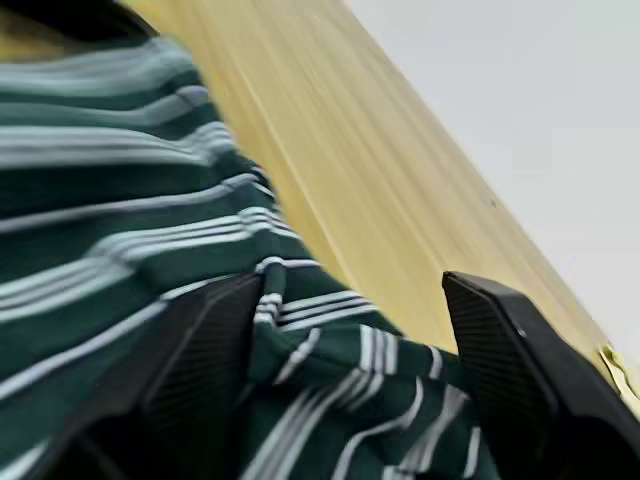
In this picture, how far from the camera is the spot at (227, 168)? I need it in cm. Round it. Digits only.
12
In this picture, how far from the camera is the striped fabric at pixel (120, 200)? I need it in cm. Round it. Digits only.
10
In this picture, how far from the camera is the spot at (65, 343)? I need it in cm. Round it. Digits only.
8
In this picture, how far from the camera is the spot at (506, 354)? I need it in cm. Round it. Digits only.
6
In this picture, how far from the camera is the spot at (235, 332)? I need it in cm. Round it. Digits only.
7
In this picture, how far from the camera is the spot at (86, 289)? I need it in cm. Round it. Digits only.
9
